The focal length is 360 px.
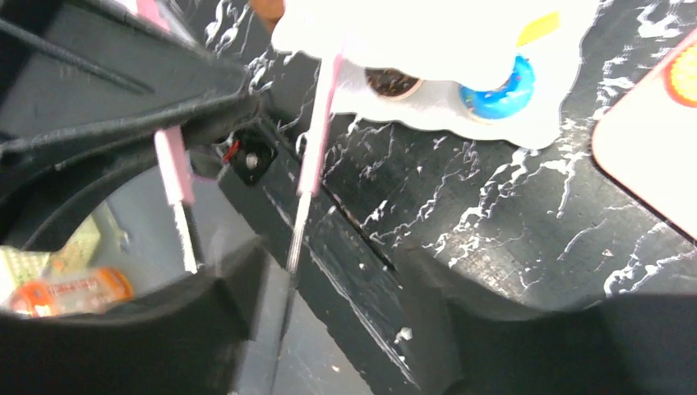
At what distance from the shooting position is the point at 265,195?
0.495 meters

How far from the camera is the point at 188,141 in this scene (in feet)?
0.508

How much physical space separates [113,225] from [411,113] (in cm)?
62.0

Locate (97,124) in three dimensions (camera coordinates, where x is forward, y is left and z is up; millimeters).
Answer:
(123, 88, 27)

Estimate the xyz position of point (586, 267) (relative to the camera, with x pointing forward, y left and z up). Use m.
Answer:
(0.316, -0.212, -0.060)

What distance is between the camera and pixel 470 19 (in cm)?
22.8

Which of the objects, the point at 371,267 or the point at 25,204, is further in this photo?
the point at 371,267

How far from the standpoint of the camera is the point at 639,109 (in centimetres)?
29.3

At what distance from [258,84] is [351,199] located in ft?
0.719

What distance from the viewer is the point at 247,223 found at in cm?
51.2

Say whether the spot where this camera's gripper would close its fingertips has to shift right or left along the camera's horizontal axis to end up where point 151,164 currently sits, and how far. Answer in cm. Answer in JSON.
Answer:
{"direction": "left", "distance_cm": 8.1}

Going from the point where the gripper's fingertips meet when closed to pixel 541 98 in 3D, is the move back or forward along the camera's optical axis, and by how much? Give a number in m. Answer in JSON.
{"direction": "forward", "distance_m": 0.164}

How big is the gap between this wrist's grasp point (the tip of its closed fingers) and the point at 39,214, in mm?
124

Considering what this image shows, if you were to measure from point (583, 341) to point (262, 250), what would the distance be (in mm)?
115

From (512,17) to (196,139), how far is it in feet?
0.645

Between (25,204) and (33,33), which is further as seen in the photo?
(25,204)

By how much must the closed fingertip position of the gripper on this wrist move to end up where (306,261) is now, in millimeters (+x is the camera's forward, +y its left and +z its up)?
(314, 48, -60)

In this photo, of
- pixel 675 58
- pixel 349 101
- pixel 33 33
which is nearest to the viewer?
pixel 33 33

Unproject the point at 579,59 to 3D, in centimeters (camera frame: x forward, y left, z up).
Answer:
(31.6, -20.7, 12.7)

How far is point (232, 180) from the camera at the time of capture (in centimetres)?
52.7

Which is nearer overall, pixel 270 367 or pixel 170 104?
pixel 170 104

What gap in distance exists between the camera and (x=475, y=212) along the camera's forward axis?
1.187 feet

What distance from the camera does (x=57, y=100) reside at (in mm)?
126

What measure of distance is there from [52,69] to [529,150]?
349 mm

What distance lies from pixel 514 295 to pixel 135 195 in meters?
0.638

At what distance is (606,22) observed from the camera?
1.005ft

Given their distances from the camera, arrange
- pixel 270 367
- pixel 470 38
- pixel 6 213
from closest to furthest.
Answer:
pixel 6 213
pixel 470 38
pixel 270 367
